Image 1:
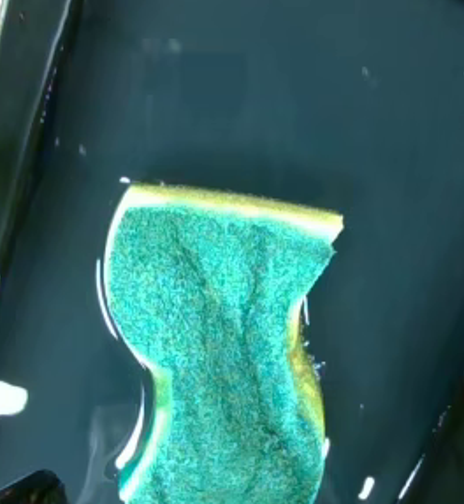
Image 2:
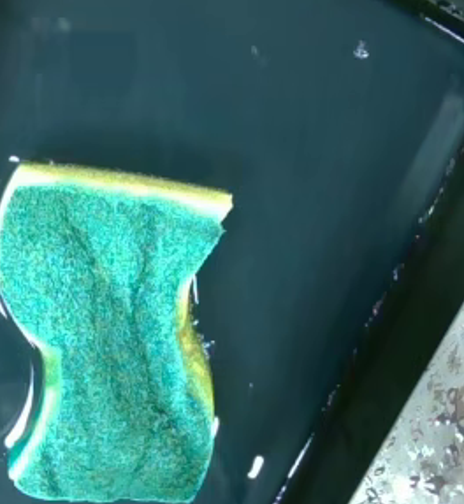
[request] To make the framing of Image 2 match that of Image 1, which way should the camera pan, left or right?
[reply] Left.
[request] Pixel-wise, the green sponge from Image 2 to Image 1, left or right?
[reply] Right.
